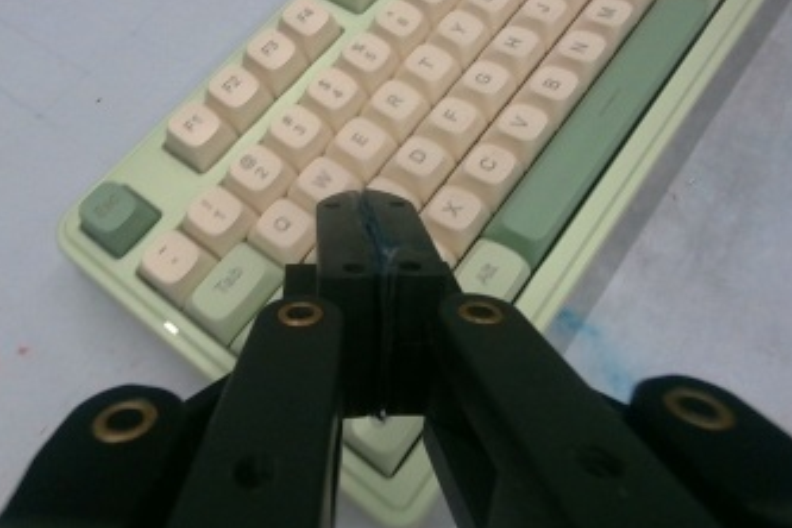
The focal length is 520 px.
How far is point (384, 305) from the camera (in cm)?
8.5
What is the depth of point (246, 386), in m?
0.063
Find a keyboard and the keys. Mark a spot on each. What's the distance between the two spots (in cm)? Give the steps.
Keyboard: at (664, 55), depth ≈ 16.6 cm
Keys: at (388, 139), depth ≈ 16.5 cm
Gap across the image ≈ 9.4 cm
Depth gap = 16.6 − 16.5 = 0.1 cm
Straight-line distance = √(gap across the image² + depth gap²) = √(9.4² + 0.1²) = 9.4 cm
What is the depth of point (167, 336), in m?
0.150
